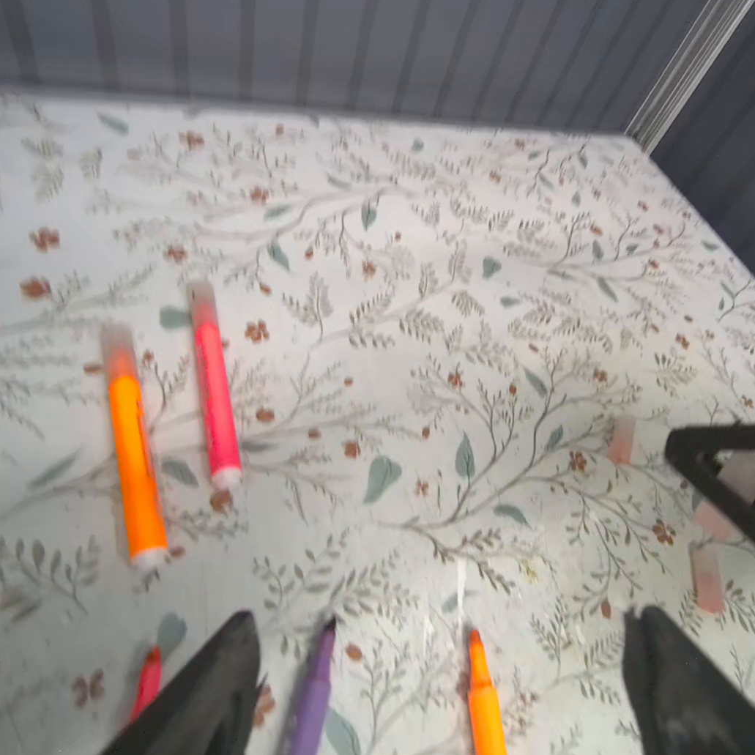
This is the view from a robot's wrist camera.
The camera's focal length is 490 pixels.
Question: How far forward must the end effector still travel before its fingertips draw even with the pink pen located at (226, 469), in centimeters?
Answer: I'd say 14.9 centimeters.

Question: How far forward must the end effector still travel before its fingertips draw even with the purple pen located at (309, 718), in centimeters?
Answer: I'd say 6.7 centimeters.

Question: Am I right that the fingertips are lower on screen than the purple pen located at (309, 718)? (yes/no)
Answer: No.

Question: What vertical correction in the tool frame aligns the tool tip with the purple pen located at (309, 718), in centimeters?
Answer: You'd move 14.5 centimeters down.

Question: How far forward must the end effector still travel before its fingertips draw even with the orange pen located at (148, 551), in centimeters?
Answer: I'd say 10.8 centimeters.

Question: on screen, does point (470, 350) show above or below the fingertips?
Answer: Point (470, 350) appears above the fingertips in the photo.

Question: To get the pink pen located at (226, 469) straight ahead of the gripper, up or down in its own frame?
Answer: Go down.

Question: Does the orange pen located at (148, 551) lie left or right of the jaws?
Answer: Going by the photo, left.

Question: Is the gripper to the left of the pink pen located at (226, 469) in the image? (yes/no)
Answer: no

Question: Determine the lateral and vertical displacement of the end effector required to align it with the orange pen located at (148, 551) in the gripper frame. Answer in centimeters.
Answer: Go 13.7 centimeters left and 9.3 centimeters down.

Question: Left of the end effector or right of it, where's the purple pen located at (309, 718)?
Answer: Going by the photo, left.

